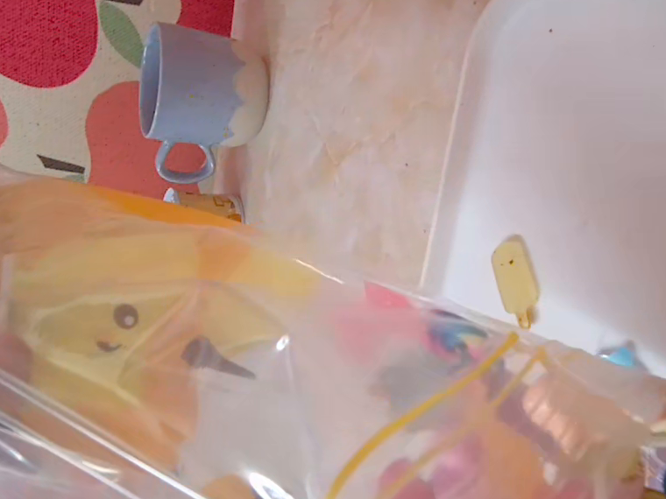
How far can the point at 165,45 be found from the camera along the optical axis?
45.6cm

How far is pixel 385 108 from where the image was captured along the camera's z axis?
1.140 feet

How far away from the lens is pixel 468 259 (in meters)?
0.275

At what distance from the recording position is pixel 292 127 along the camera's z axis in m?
0.460

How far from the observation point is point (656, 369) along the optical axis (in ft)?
0.632

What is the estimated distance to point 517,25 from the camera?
0.254m

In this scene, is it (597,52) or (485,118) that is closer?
(597,52)

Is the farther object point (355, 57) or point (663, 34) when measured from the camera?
point (355, 57)

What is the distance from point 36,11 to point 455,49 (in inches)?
18.07

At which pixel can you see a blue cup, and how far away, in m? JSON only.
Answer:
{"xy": [196, 101], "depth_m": 0.474}

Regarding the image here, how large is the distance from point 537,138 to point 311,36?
243mm

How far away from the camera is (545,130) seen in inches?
9.38

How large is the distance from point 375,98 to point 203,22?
361mm

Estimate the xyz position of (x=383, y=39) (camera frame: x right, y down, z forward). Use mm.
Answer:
(31, -117, 353)

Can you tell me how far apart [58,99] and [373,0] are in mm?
383

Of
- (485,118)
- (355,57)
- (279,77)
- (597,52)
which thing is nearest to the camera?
(597,52)

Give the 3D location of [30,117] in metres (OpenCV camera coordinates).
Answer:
(-0.302, -0.123, 0.593)

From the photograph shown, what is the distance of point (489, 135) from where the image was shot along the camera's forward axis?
266 mm

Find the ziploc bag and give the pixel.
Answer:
[174, 478]
